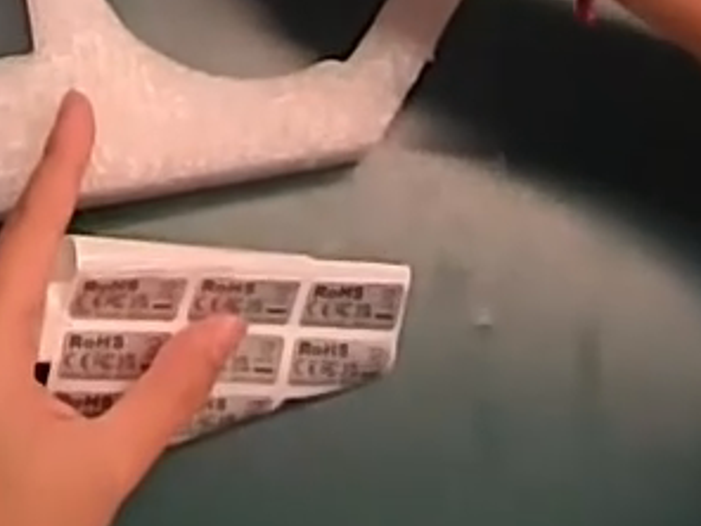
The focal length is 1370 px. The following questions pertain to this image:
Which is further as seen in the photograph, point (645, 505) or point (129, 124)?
point (645, 505)

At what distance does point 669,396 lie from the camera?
44.1 cm

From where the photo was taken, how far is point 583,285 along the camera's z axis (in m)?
0.44

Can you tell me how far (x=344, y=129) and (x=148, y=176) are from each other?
0.06 m

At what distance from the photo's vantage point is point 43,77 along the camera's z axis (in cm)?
38.7

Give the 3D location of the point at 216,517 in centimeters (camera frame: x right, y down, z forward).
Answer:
(-4.1, 7.8, 42.4)

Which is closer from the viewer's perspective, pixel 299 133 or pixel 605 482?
pixel 299 133

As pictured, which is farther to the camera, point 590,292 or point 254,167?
point 590,292

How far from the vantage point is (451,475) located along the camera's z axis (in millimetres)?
441

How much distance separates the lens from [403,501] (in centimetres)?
43.9

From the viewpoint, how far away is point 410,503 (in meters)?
0.44

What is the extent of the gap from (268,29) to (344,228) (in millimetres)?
70

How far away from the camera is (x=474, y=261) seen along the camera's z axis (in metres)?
0.44

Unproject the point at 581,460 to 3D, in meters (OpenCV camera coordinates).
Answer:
(0.071, 0.061, 0.440)

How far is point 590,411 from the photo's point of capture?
0.44m

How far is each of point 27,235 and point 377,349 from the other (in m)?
0.11

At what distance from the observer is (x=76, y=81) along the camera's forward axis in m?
0.39

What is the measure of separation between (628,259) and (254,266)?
13.0 cm

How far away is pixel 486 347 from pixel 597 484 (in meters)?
0.06

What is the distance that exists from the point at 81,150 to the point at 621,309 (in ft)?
0.59

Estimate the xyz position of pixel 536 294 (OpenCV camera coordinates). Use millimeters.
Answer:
(58, 10, 438)
